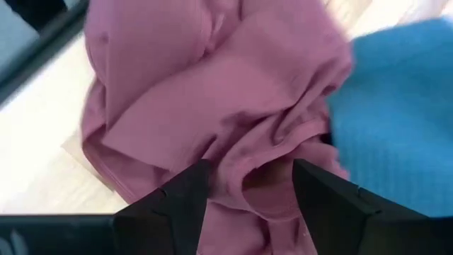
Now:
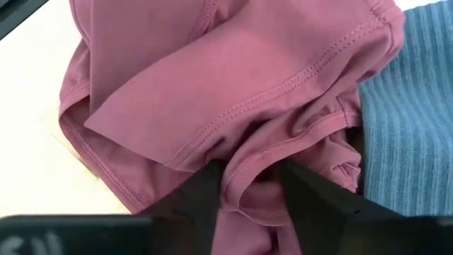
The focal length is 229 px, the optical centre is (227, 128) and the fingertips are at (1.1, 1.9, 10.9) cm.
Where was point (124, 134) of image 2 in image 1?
[133, 146]
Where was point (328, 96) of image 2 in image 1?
[300, 107]
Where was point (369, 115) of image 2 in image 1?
[339, 123]
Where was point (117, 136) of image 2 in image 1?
[127, 148]
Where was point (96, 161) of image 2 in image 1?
[111, 176]
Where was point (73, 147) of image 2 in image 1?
[94, 168]
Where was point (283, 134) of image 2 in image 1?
[267, 142]
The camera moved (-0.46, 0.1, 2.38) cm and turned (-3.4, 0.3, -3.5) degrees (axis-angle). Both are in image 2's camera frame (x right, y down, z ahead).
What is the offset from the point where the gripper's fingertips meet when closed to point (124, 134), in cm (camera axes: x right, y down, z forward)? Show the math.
Same point in image 1: (133, 146)
Lens distortion: small
Without the rotation = (133, 146) rotated by (3.4, -0.3, 3.5) degrees = (131, 127)
Disparity in x = 131 − 124 = 7 px, too small to triangulate
Estimated depth ≈ 10.0 cm
Right of the camera = (x − centre x) × depth ÷ focal length = (124 − 227) × 10.0 ÷ 229 = -4.5 cm
Down from the camera = (y − centre y) × depth ÷ focal length = (134 − 128) × 10.0 ÷ 229 = 0.3 cm
From the fingertips = (right, down, depth) − fingertips = (-4.5, 0.3, 10.0) − (1.1, 1.9, 10.9) = (-5.6, -1.6, -0.9) cm
Between the fingers? no
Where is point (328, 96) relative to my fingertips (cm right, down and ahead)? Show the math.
Same point in image 1: (300, 107)
Lens distortion: small
Without the rotation = (300, 107) rotated by (3.4, -0.3, 3.5) degrees = (301, 98)
Disparity in x = 301 − 328 = -27 px
Pixels from centre = 301 − 227 = 74 px
Depth = (focal length × move right − pixels from centre × move ahead) ÷ disparity = (229 × (-0.46) − 74 × 2.38) ÷ (-27) = (-105.34 − 176.12) ÷ (-27) = -281.46 ÷ (-27) = 10.4 cm
Right of the camera = (x − centre x) × depth ÷ focal length = (328 − 227) × 10.4 ÷ 229 = 4.6 cm
Down from the camera = (y − centre y) × depth ÷ focal length = (96 − 128) × 10.4 ÷ 229 = -1.5 cm
From the fingertips = (right, down, depth) − fingertips = (4.6, -1.5, 10.4) − (1.1, 1.9, 10.9) = (3.5, -3.4, -0.5) cm
Between the fingers? no
